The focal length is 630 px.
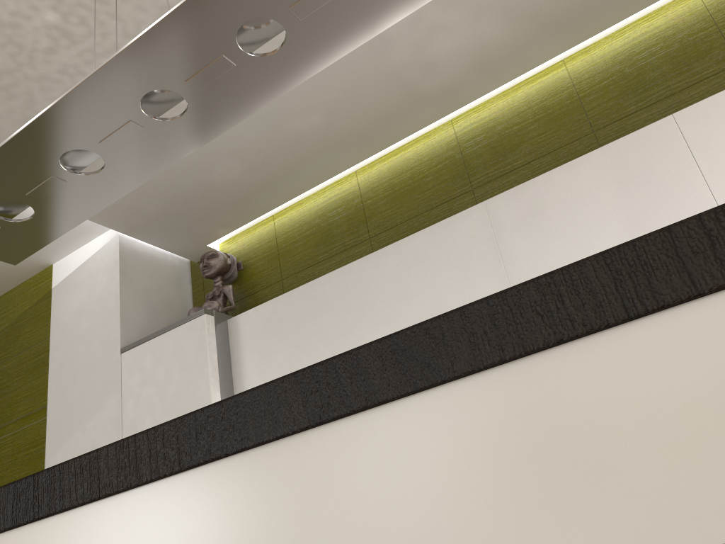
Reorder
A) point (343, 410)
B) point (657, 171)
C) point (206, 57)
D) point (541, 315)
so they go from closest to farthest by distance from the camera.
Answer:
point (541, 315)
point (343, 410)
point (206, 57)
point (657, 171)

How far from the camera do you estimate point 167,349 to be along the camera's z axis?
2.70 m

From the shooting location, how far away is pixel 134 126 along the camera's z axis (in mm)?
1463

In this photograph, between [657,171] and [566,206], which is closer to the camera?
[657,171]

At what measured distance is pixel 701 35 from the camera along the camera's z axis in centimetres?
231

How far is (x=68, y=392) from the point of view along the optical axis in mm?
2993

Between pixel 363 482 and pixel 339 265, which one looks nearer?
pixel 363 482

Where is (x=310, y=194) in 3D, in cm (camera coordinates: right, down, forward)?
(-26, -39, 315)

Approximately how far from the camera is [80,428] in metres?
2.87

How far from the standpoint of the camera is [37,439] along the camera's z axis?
301 cm

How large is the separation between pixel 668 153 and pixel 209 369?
6.02ft

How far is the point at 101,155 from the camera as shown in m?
1.54

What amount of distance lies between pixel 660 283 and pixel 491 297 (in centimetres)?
12

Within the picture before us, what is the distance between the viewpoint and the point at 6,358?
337cm

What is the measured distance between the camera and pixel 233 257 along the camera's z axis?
10.5 ft

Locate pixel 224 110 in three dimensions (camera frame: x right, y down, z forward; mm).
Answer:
(-323, -378, 1473)

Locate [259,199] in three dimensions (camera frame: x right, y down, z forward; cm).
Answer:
(-50, -35, 304)

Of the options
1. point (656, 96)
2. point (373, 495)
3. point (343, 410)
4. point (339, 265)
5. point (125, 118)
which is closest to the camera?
point (373, 495)

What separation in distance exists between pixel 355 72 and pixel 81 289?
5.95ft

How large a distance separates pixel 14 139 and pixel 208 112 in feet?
1.45

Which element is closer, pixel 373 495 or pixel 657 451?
pixel 657 451

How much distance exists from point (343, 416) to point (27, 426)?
3.10 m

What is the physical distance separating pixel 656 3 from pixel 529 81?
1.76 ft
